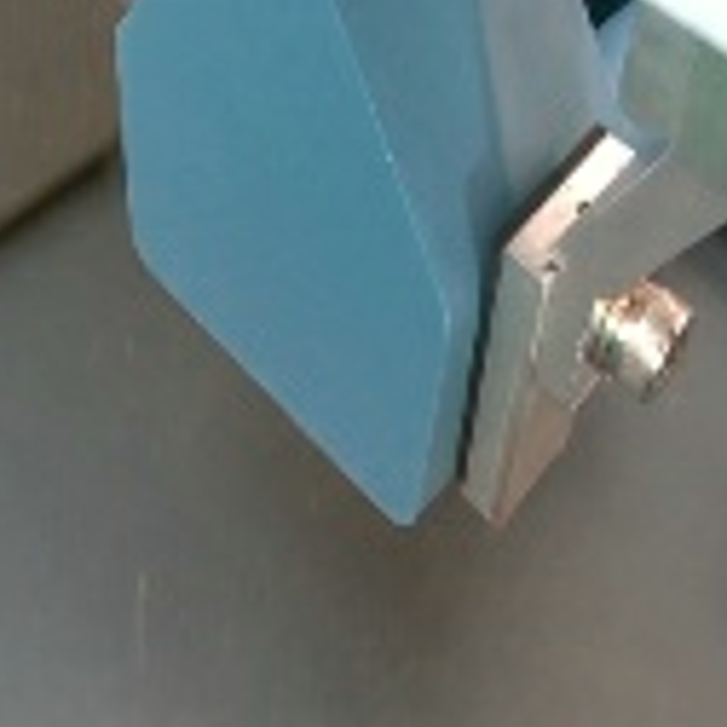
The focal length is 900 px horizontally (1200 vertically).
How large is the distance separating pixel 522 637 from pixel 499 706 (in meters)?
0.014

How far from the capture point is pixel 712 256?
26.5cm

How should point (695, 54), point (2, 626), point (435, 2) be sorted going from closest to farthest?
point (695, 54) → point (435, 2) → point (2, 626)

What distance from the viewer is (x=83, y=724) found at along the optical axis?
7.22 inches

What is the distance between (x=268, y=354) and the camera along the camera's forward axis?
141 millimetres

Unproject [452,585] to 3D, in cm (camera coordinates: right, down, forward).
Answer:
(2.0, 3.9, 20.7)

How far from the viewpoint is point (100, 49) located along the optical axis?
252mm

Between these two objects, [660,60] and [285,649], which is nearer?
[660,60]

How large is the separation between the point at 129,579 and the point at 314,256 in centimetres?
10.0

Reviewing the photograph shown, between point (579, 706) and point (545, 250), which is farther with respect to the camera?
point (579, 706)

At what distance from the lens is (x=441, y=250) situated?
11.3 cm

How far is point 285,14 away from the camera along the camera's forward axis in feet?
0.372

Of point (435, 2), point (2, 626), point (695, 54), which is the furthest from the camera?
point (2, 626)

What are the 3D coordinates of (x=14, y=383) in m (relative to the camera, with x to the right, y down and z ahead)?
(-0.088, 0.004, 0.223)

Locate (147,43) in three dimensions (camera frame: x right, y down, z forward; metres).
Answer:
(-0.032, -0.035, 0.133)

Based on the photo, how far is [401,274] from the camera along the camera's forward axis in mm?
115

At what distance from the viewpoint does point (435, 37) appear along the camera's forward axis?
0.116 m

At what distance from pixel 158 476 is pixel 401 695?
70mm

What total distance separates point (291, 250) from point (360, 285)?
1.3cm

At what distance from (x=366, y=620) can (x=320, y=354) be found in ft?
0.271

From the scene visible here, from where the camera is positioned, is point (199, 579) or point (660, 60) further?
point (199, 579)

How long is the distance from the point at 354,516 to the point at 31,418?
0.082m

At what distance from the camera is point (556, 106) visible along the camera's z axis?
0.421 ft
